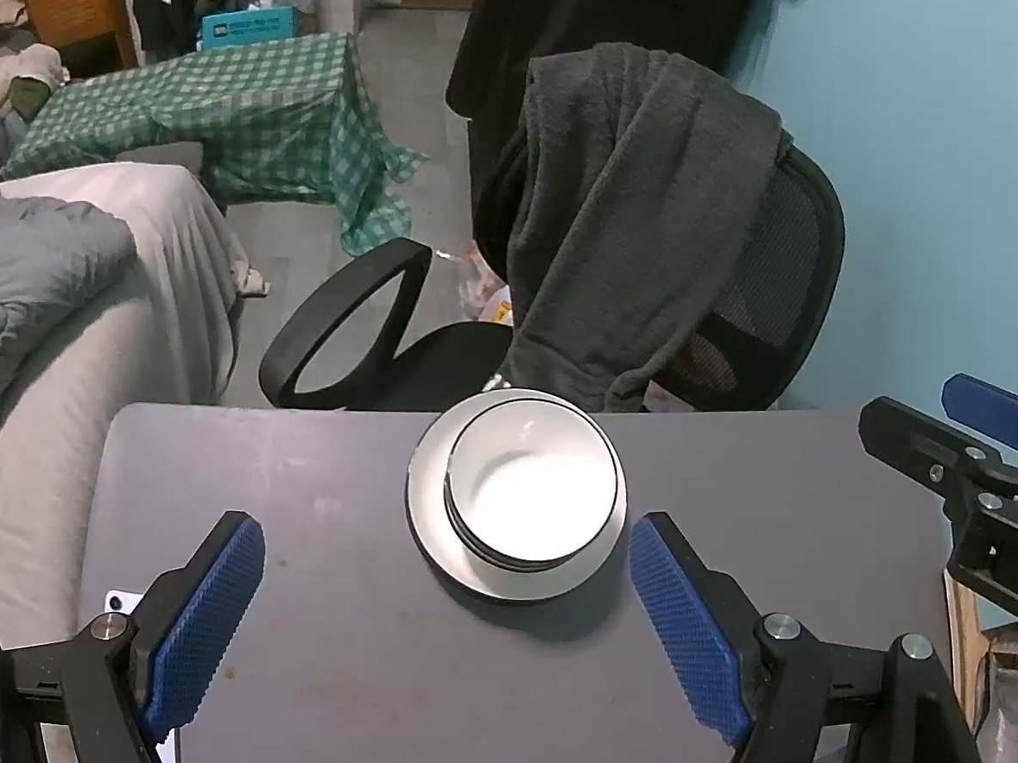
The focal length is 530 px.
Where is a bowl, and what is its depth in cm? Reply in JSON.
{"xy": [531, 485], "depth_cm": 30.5}
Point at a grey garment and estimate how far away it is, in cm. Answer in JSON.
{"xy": [651, 162], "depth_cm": 45.6}
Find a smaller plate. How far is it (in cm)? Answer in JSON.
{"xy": [430, 524], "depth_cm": 34.5}
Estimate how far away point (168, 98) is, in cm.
113.6
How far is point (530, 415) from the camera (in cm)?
32.9
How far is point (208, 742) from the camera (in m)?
0.29
